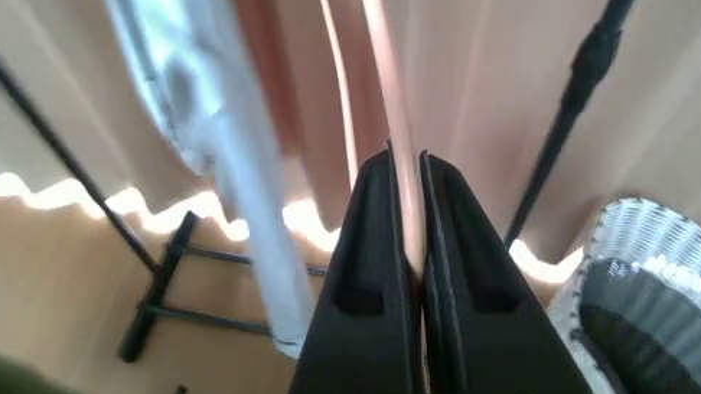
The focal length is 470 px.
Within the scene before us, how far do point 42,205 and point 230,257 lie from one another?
1.750 ft

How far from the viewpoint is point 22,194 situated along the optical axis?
1.237m

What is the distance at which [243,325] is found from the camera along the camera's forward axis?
1089 mm

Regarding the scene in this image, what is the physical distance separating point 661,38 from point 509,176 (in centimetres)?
38.3

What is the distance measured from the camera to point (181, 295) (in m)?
1.130

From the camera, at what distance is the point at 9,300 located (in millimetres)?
1141

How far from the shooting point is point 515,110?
795mm

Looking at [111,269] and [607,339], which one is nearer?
[607,339]

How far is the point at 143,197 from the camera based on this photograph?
1.226m

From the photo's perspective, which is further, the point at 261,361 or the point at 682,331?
the point at 261,361

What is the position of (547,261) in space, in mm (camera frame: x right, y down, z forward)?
(496, 164, 1148)

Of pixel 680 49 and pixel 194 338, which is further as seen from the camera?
pixel 194 338

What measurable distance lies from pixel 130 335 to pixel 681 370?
109.8 cm

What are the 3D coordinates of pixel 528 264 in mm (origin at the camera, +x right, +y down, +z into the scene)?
(443, 169, 1137)

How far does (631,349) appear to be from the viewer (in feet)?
2.690

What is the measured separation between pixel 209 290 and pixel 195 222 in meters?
0.187

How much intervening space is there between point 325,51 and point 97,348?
0.848 meters

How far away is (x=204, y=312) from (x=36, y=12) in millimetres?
685

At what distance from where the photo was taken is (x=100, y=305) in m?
1.124

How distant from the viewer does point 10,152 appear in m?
1.057

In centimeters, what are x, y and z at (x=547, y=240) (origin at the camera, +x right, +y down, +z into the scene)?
(48.2, 10.7, 111.6)
